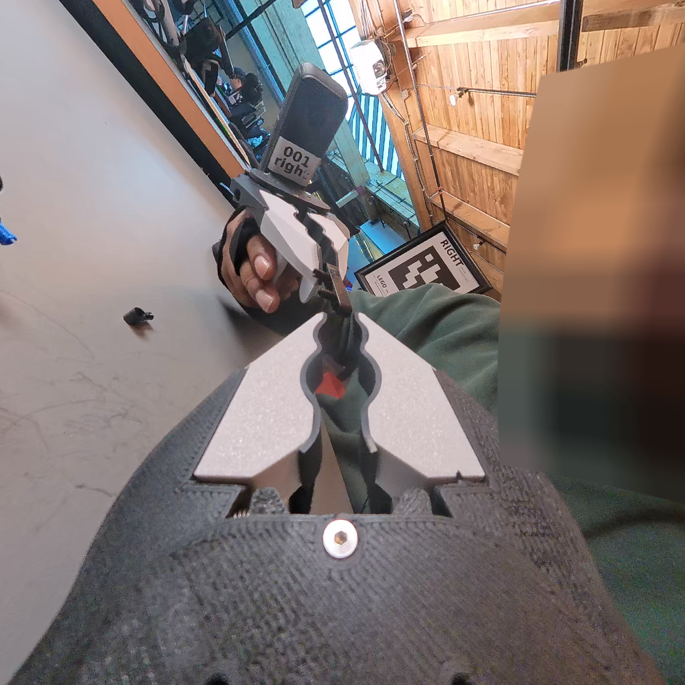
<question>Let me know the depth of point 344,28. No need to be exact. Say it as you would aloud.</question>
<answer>four hundred forty-three centimetres</answer>
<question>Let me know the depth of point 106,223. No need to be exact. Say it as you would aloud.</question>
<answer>twenty centimetres</answer>
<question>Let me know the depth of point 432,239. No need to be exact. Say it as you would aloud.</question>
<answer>eighty-five centimetres</answer>
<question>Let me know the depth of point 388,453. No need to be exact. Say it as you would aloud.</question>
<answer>seven centimetres</answer>
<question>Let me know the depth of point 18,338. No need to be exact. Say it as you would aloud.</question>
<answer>eleven centimetres</answer>
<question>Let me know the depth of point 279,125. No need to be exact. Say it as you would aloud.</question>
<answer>twenty-three centimetres</answer>
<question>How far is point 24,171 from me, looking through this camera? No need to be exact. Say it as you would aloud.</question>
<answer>sixteen centimetres</answer>
